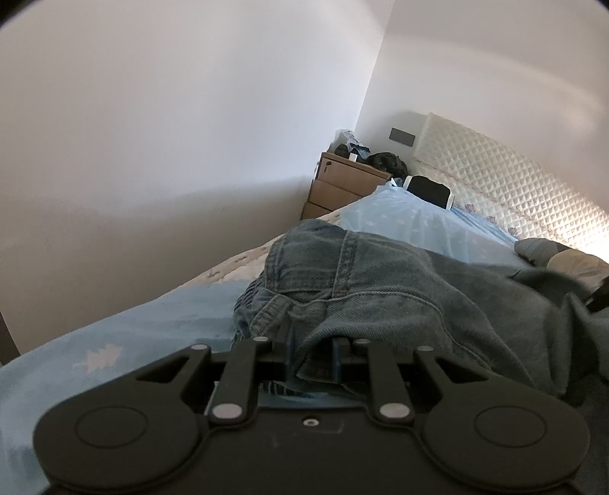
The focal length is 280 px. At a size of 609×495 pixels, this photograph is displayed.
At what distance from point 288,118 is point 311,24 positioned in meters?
0.434

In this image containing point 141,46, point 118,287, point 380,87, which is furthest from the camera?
point 380,87

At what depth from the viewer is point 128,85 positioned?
46.0 cm

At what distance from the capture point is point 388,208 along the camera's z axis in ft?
2.827

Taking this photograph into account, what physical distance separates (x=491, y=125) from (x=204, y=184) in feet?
5.509

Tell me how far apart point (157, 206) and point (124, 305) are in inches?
12.67

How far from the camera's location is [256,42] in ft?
2.338

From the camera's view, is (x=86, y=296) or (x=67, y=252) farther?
(x=86, y=296)

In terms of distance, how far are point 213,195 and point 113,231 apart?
389 mm

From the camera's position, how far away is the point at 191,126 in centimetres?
69.9

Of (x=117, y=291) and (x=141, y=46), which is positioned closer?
(x=141, y=46)

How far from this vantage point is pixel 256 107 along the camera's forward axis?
893 millimetres

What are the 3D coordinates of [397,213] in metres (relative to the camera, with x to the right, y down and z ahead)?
(0.276, -0.144, 0.859)

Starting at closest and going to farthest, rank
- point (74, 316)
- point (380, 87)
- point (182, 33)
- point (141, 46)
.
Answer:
point (141, 46) < point (182, 33) < point (74, 316) < point (380, 87)

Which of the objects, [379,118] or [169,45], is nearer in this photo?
[169,45]

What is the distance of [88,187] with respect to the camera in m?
0.498

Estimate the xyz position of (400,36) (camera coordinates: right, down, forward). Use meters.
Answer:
(0.621, -1.512, 1.433)

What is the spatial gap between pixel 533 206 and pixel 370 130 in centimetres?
117.0

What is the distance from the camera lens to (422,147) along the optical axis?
1.567 metres

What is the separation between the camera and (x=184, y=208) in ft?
2.728

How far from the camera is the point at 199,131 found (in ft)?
2.415

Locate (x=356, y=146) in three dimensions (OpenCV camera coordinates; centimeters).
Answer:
(27.4, -65.4, 156.1)

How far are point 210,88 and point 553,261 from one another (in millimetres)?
1232
